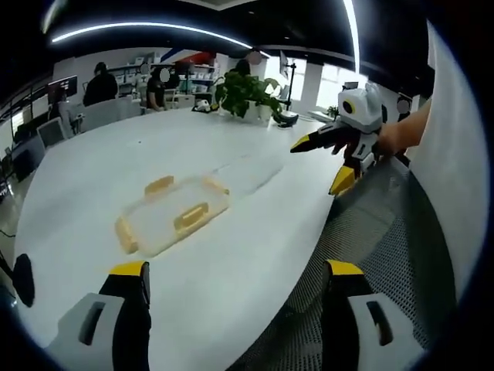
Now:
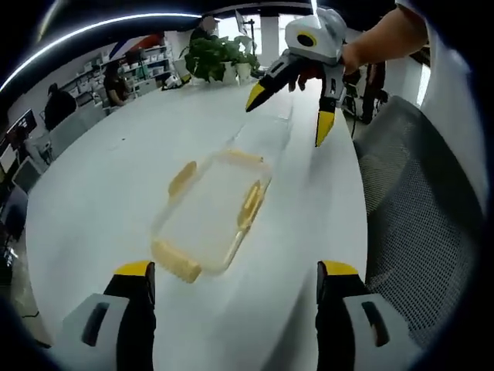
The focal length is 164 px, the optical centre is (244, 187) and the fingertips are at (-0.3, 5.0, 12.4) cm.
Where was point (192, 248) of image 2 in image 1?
[141, 233]
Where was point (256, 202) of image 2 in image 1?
[199, 219]
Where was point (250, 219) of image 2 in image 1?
[188, 229]
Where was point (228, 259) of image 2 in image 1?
[159, 250]
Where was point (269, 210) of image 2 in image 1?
[212, 230]
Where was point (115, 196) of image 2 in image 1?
[112, 181]
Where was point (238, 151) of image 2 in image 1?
[212, 180]
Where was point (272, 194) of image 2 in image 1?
[222, 220]
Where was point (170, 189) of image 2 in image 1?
[147, 188]
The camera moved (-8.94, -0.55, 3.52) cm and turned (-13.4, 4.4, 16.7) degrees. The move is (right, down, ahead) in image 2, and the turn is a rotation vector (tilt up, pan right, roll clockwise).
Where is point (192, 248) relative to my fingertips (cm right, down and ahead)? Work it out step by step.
Match in image 1: (141, 233)
Lens distortion: too large to triangulate
Depth ≈ 17.2 cm
Right of the camera ≈ -5.9 cm
Down from the camera ≈ 7.0 cm
From the fingertips = (right, down, depth) - fingertips = (-5.9, 7.0, 17.2) - (-0.3, 5.0, 12.4) = (-5.6, 2.0, 4.8) cm
Would the fingertips close on that exact spot? no
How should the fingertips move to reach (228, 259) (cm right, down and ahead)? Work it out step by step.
Match in image 1: (159, 250)
Lens distortion: too large to triangulate
Depth ≈ 16.3 cm
Right of the camera ≈ -1.6 cm
Down from the camera ≈ 7.6 cm
From the fingertips = (right, down, depth) - fingertips = (-1.6, 7.6, 16.3) - (-0.3, 5.0, 12.4) = (-1.3, 2.6, 3.9) cm
Would the fingertips close on that exact spot? no
